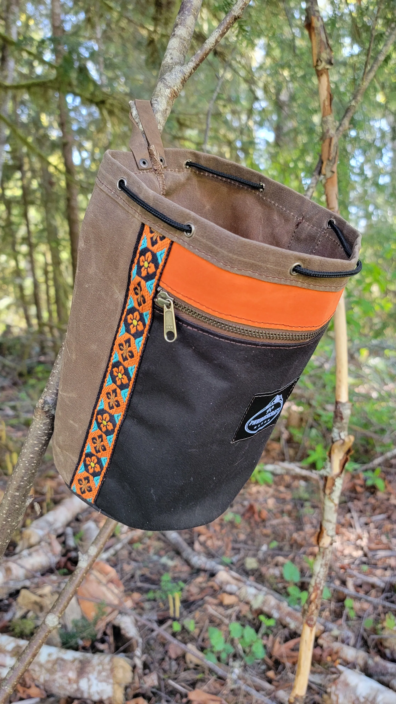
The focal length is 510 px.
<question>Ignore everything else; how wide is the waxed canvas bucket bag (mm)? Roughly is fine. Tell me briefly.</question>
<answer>The waxed canvas bucket bag measures 163 millimetres across.</answer>
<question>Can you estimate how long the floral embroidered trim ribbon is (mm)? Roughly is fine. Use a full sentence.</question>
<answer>The maximum extent of the floral embroidered trim ribbon is roughly 185 millimetres.</answer>
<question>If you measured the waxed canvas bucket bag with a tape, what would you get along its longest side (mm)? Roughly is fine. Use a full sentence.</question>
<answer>Lengthwise, the waxed canvas bucket bag comes in at around 255 millimetres.</answer>
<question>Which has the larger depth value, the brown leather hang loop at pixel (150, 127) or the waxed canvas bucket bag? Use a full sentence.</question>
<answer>Between the brown leather hang loop at pixel (150, 127) and the waxed canvas bucket bag, the one lying at greater depth is the brown leather hang loop.</answer>
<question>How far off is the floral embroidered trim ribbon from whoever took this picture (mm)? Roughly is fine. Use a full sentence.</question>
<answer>From the viewpoint of this photo, the floral embroidered trim ribbon is 341 millimetres away.</answer>
